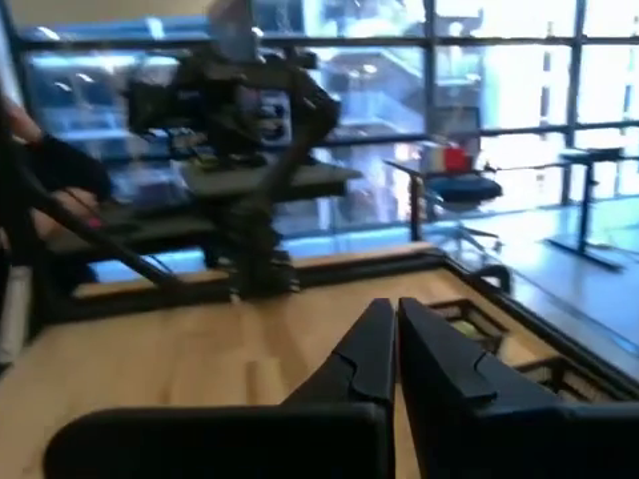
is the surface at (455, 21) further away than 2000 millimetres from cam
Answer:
Yep
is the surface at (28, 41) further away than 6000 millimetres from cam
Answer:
Nope
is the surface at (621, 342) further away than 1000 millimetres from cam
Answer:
Yep
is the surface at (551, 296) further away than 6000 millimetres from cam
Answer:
Nope
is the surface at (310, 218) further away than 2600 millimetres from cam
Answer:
Yep
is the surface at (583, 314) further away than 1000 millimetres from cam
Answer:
Yep
